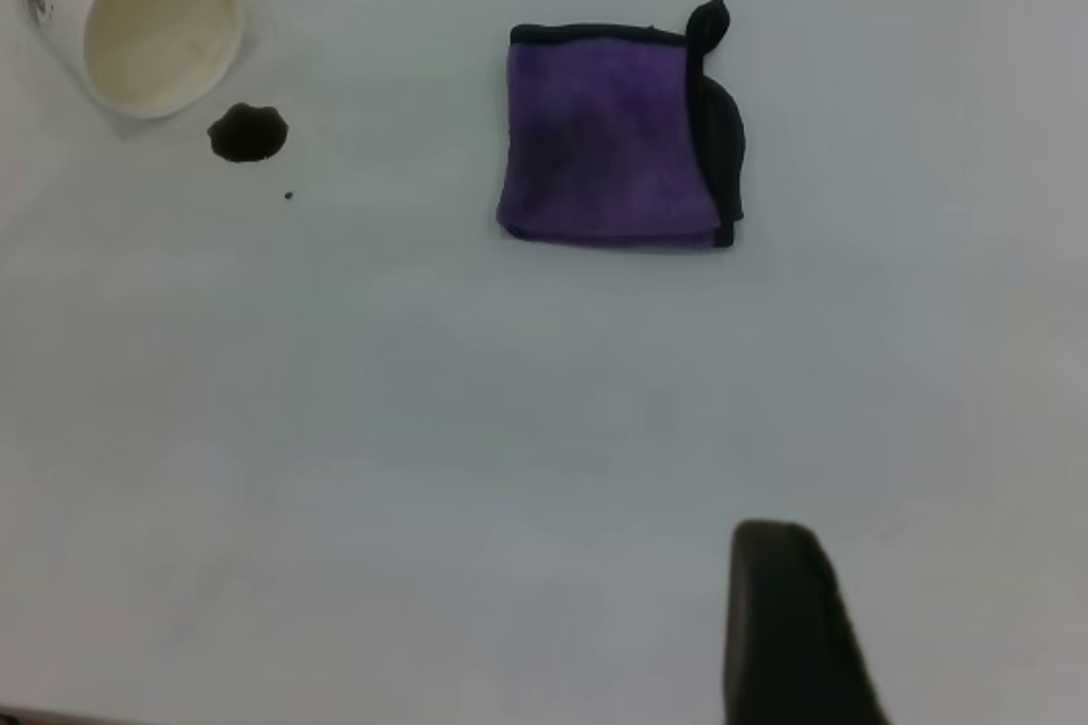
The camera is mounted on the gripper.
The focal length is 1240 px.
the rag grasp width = 10.9 centimeters
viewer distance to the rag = 58.5 centimeters
